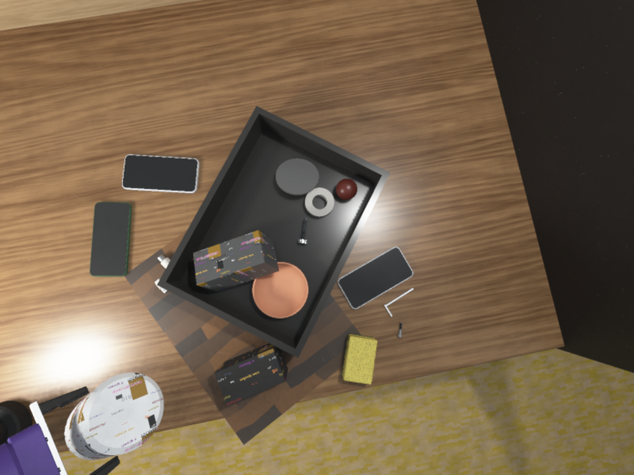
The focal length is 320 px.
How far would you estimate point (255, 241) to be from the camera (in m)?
0.60

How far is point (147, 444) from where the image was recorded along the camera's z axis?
132.8 centimetres

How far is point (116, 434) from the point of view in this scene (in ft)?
1.11

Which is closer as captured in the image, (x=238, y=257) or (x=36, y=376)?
(x=238, y=257)

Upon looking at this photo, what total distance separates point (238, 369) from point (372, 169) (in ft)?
1.51

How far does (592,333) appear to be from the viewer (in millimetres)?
621

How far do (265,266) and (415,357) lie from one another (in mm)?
374

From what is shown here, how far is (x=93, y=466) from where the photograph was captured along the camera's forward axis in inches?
51.72

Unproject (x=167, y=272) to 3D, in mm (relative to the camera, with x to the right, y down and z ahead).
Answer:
(-283, 67, 616)

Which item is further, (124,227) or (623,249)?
(124,227)

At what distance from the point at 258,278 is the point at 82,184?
436 mm

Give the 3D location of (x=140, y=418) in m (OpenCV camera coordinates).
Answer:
(-0.195, 0.200, 0.359)

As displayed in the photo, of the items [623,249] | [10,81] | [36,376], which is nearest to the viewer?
[623,249]

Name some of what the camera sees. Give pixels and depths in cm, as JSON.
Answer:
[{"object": "phone", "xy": [375, 277], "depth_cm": 69.3}, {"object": "ball", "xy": [346, 188], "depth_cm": 66.9}, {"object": "box", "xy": [235, 261], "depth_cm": 59.5}]

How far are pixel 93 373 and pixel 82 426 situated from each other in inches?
16.19

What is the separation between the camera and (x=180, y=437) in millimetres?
1334

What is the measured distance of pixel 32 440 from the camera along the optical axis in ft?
1.10

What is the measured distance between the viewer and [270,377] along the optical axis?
1.971ft
